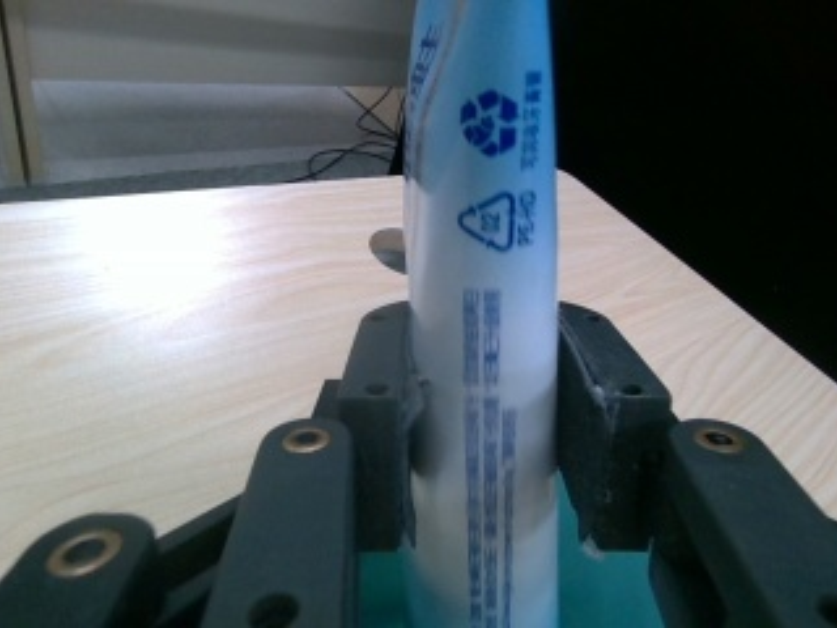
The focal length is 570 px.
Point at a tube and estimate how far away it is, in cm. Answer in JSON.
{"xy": [477, 139], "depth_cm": 7.2}
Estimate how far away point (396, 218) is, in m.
0.396
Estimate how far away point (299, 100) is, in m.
2.088
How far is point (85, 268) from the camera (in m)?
0.271
